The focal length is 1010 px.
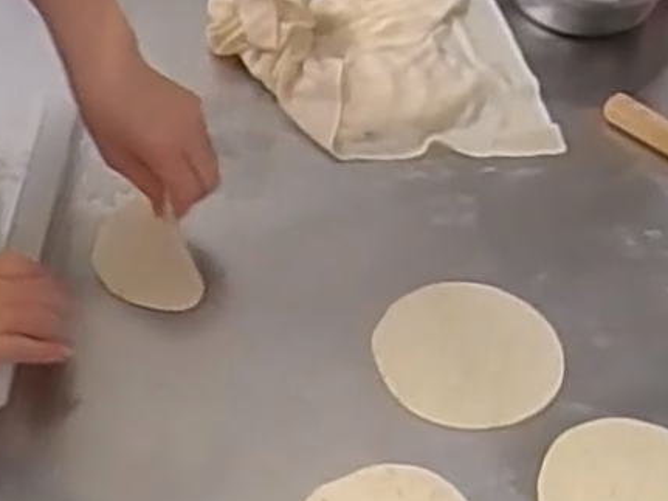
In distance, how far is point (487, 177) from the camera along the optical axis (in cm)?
84.2

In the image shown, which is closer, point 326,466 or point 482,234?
point 326,466

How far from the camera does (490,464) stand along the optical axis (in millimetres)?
649

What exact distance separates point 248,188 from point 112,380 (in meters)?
0.212

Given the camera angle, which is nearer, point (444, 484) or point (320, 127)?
point (444, 484)

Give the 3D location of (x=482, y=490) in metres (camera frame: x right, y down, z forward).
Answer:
(0.095, 0.153, 0.637)

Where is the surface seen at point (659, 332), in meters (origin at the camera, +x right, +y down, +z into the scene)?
(0.236, 0.060, 0.722)

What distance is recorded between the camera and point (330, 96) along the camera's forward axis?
0.879 metres

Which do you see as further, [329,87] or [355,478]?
[329,87]

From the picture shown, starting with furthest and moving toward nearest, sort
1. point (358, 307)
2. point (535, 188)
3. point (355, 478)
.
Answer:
point (535, 188)
point (358, 307)
point (355, 478)

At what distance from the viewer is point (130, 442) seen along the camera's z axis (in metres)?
0.689

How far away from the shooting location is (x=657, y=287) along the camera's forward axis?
29.56 inches

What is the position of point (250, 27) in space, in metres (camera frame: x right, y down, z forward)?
(-0.072, -0.193, 0.895)

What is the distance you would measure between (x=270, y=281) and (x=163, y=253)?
86 mm

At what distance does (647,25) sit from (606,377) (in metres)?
0.440

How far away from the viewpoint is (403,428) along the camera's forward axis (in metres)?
0.667

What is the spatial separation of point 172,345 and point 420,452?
220 mm

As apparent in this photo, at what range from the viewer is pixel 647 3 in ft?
3.083

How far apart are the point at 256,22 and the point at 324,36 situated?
6.8 cm

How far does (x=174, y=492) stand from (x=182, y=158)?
0.759ft

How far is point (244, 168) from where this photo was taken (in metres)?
0.874

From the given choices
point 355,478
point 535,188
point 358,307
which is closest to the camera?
point 355,478

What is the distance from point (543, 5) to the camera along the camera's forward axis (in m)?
0.943
